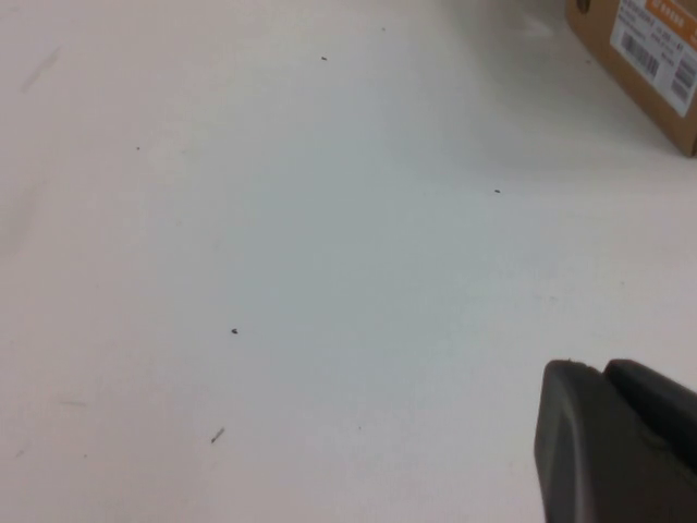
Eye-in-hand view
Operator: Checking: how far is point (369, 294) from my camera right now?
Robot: about 305 millimeters
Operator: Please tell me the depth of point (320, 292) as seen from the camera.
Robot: about 305 millimeters
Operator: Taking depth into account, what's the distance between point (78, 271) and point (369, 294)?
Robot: about 135 millimeters
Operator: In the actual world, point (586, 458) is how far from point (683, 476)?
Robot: about 11 millimeters
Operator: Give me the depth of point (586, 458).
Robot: about 80 millimeters
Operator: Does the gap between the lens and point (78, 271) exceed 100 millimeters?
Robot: yes
